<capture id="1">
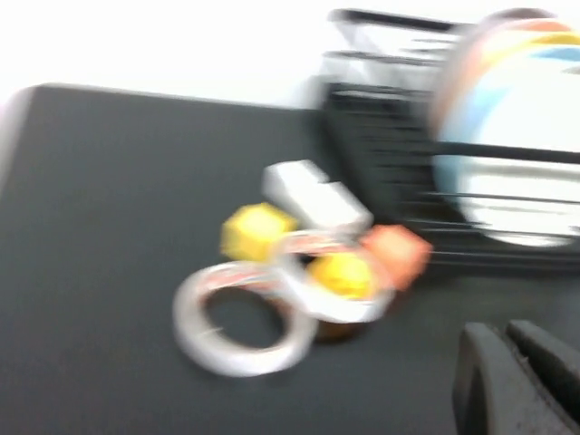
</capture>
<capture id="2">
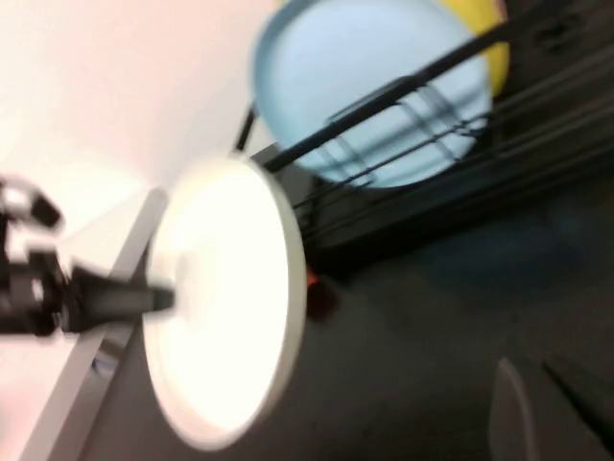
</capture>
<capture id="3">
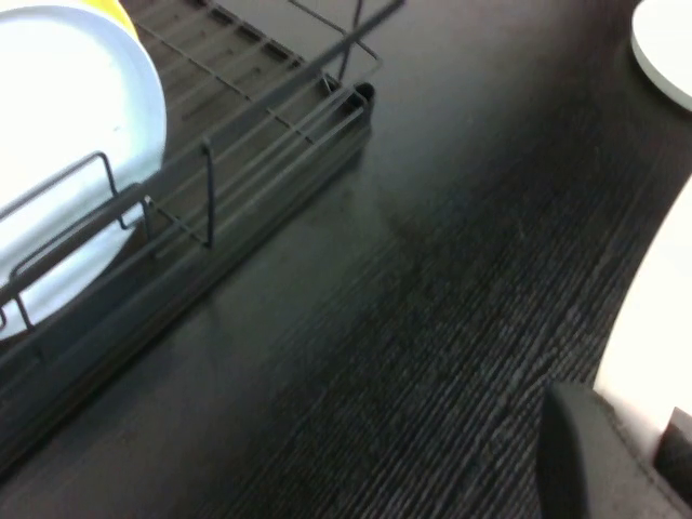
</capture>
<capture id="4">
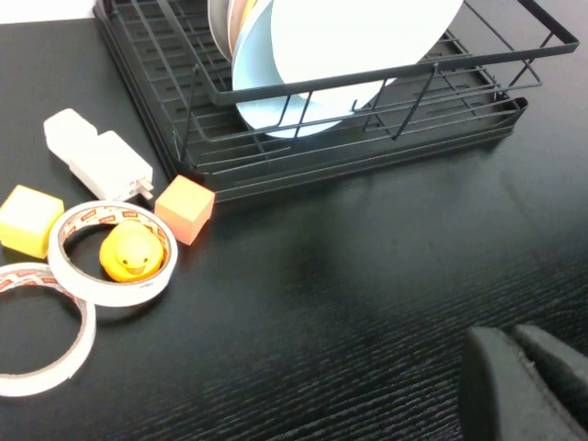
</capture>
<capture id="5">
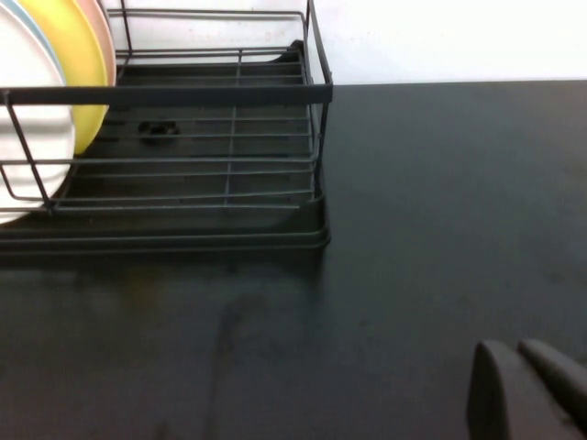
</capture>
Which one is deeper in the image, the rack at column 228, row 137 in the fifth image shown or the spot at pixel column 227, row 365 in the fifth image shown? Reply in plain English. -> The rack at column 228, row 137 in the fifth image shown is further away.
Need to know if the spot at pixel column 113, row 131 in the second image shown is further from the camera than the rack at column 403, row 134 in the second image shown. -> yes
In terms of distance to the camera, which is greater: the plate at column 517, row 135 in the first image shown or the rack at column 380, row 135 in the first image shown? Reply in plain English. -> I think the rack.
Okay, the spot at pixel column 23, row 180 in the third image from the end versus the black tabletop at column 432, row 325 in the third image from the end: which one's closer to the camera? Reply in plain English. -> Should be the spot at pixel column 23, row 180 in the third image from the end.
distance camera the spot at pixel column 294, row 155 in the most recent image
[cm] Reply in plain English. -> It's about 51.8 centimeters away.
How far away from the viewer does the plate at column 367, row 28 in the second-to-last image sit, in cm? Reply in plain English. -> Roughly 52.7 centimeters from the viewpoint.
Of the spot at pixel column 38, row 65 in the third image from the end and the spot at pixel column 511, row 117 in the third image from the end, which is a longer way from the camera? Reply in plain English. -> The spot at pixel column 511, row 117 in the third image from the end is deeper.
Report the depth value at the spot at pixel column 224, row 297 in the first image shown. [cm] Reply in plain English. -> Estimated at 45.0 centimeters.
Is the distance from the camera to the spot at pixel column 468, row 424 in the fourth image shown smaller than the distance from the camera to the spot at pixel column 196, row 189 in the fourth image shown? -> yes
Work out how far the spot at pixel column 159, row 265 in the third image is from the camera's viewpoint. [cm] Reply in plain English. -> Depth: 45.1 centimeters.
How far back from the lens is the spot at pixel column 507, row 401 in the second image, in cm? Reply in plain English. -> Looks like 10.6 centimeters.
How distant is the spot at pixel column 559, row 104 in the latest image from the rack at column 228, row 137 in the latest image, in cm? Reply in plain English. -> They're about 37.7 centimeters apart.
